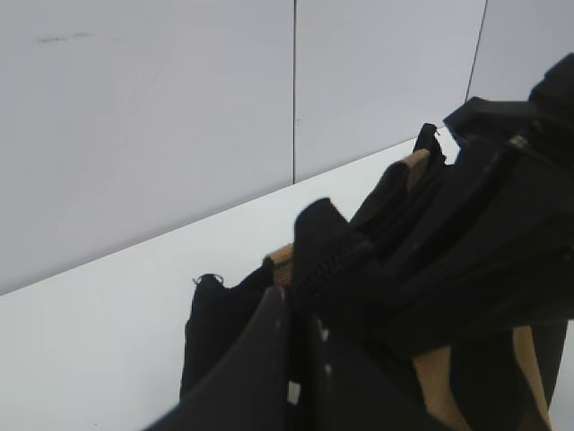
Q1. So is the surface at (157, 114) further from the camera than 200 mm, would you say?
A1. Yep

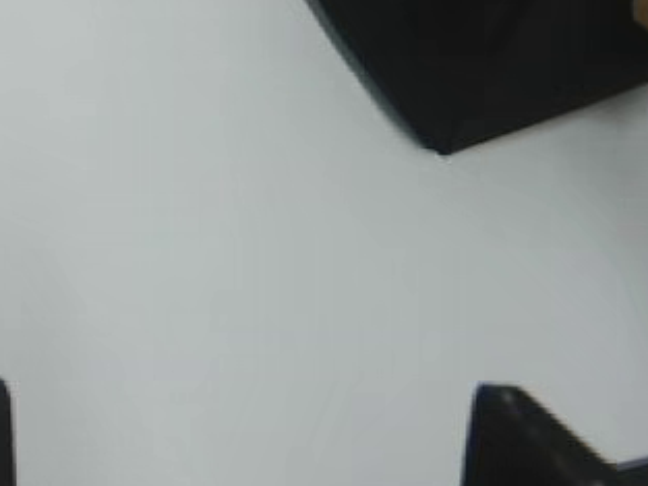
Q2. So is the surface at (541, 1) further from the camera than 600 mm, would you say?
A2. Nope

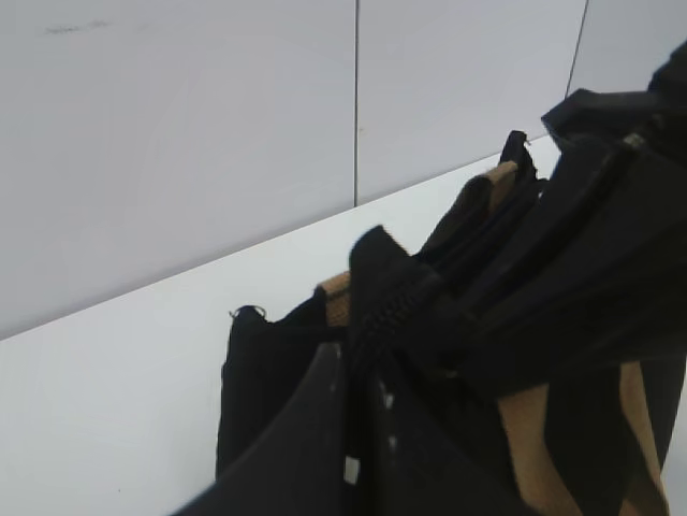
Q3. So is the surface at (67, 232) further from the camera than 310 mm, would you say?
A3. Yep

